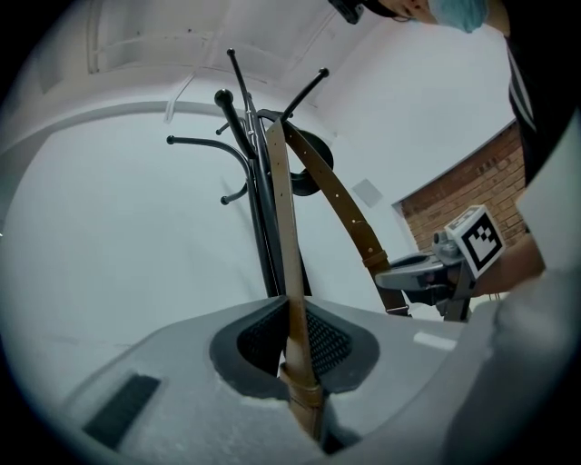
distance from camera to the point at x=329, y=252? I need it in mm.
Looks like 602 mm.

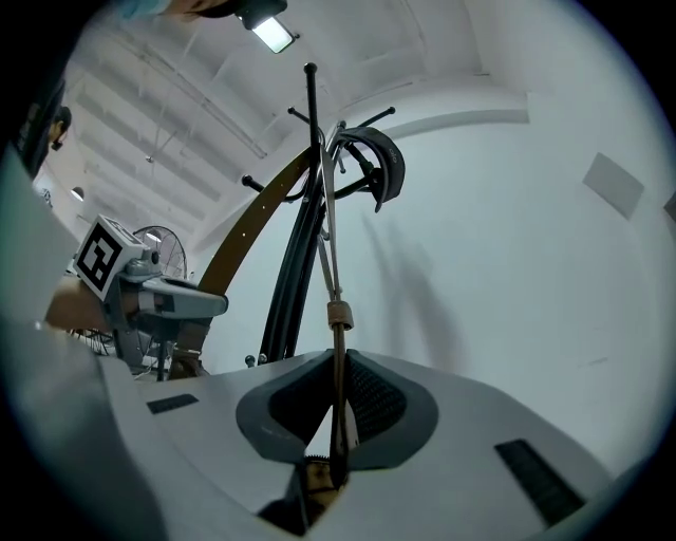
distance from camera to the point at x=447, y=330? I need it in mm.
Looks like 317 mm.

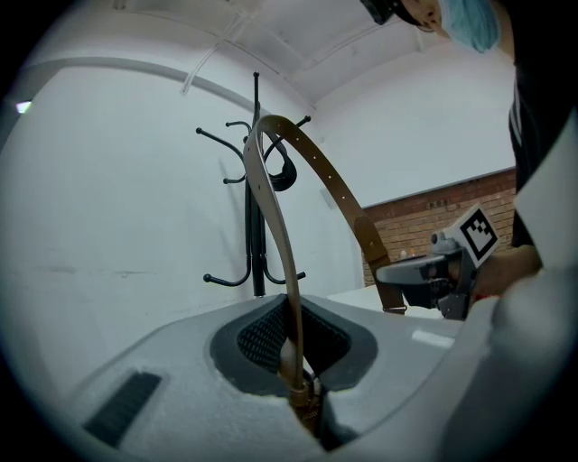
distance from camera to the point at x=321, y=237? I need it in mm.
Looks like 1084 mm.

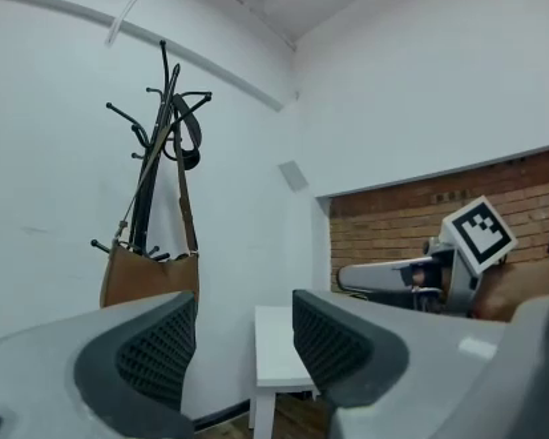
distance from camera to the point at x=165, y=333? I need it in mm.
Looks like 65 mm.

